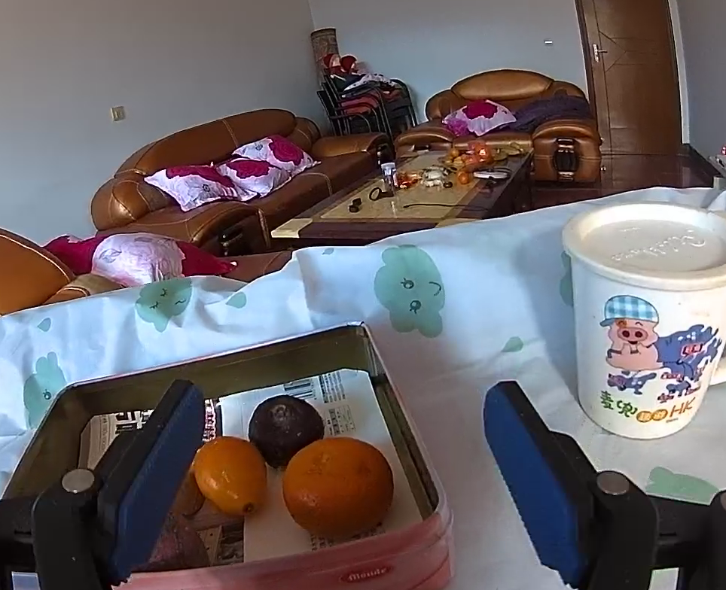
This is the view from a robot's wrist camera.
Operator: Not the pixel distance, the real one: how far is the dark passion fruit at (286, 430) from the smaller oval orange fruit at (228, 475) (mm)? Reply in plain English.
Robot: roughly 42 mm
Operator: How far away from the viewer does the smaller oval orange fruit at (228, 475) sit (mm)? Reply in plain English.
Robot: Depth: 192 mm.
Operator: From this vantage point, how far off is the pink tin box at (292, 582) (mm)? Reply in plain English.
Robot: It's 132 mm away.
Operator: distance camera the lidded cartoon-pig mug at (657, 319)
Use mm. Reply in plain English.
Robot: Estimated at 159 mm.
Operator: How far from the lidded cartoon-pig mug at (657, 319) is the pink tin box at (292, 582) (mm)? Reply in plain English.
Robot: Somewhere around 167 mm.
Operator: please estimate depth for pixel (283, 290)
Use mm. Reply in plain English.
Robot: Pixel (283, 290) sits about 302 mm away.
Operator: What is the depth value of the round orange at (337, 488) (mm)? Reply in plain English.
Robot: Estimated at 172 mm.
